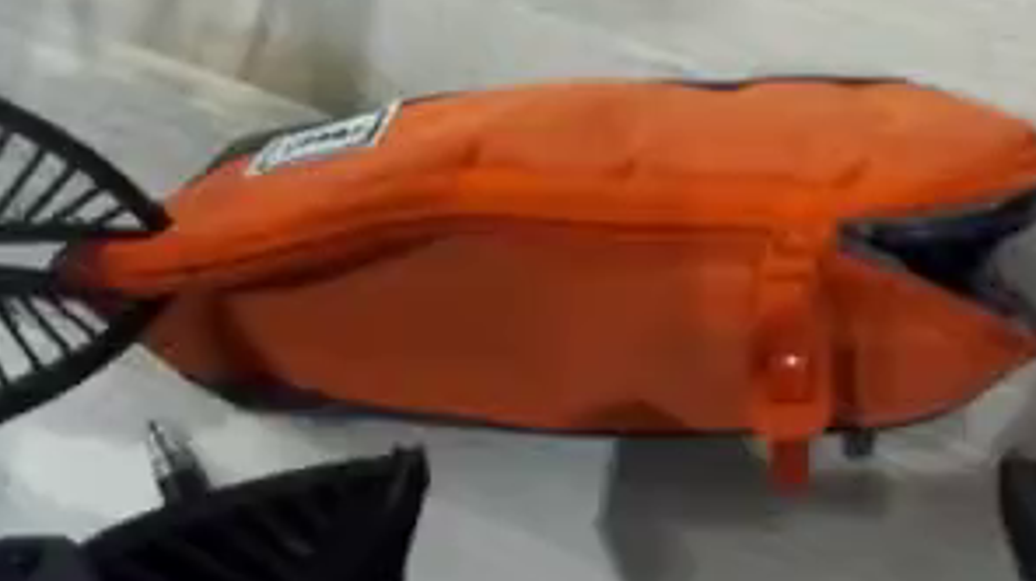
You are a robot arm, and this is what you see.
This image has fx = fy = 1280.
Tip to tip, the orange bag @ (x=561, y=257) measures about 19.7 cm.
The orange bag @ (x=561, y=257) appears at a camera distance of 26.1 cm.
